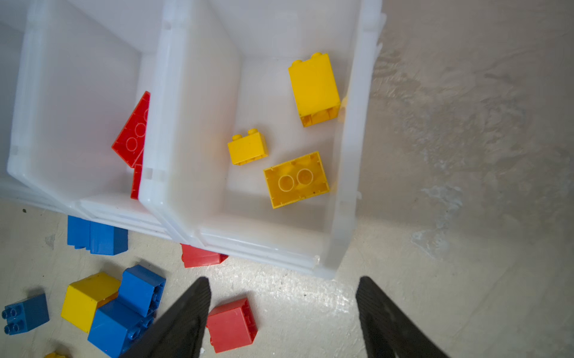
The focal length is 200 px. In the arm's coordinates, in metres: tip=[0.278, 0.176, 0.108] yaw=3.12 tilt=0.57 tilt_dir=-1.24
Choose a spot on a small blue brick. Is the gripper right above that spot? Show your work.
Small blue brick: at (142, 285)
Going straight down, the gripper lands at: (297, 257)
Gap right in the image ≈ -0.164 m
Gap up in the image ≈ -0.047 m
Image right, in the arm's axes = (cos(yaw), sin(yaw)) = (cos(3.12), sin(3.12)) = (-1.000, 0.022)
Image up, in the arm's axes = (-sin(yaw), cos(yaw)) = (-0.022, -1.000)
Move = gap right * image right + gap up * image up = -0.164 * (-1.000, 0.022) + (-0.047) * (-0.022, -1.000) = (0.165, 0.043) m
Target = tip + move = (0.278, 0.176) + (0.165, 0.043) = (0.443, 0.219) m
Length of the move = sqrt(0.165^2 + 0.043^2) = 0.171 m
Lined up (within 0.02 m)? 0.171 >= 0.02, so no
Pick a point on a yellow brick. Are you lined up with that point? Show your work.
Yellow brick: at (90, 292)
Going straight down, the gripper lands at: (297, 257)
Gap right in the image ≈ -0.215 m
Gap up in the image ≈ -0.053 m
Image right, in the arm's axes = (cos(yaw), sin(yaw)) = (cos(3.12), sin(3.12)) = (-1.000, 0.022)
Image up, in the arm's axes = (-sin(yaw), cos(yaw)) = (-0.022, -1.000)
Move = gap right * image right + gap up * image up = -0.215 * (-1.000, 0.022) + (-0.053) * (-0.022, -1.000) = (0.216, 0.048) m
Target = tip + move = (0.278, 0.176) + (0.216, 0.048) = (0.494, 0.224) m
Length of the move = sqrt(0.216^2 + 0.048^2) = 0.221 m
Lined up (within 0.02 m)? 0.221 >= 0.02, so no
